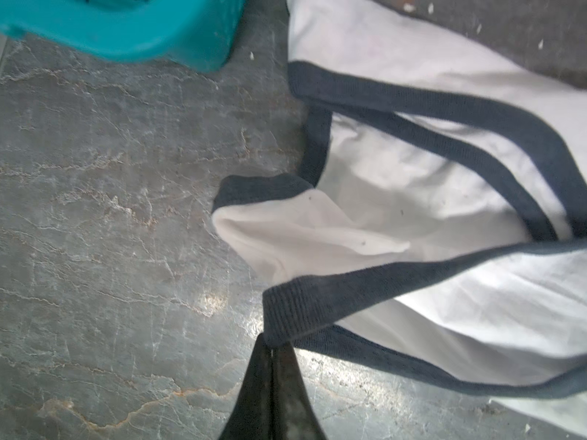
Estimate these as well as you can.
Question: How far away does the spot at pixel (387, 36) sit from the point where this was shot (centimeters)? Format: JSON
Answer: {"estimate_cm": 16.6}

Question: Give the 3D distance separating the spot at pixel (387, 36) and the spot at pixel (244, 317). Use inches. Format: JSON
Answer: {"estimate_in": 8.2}

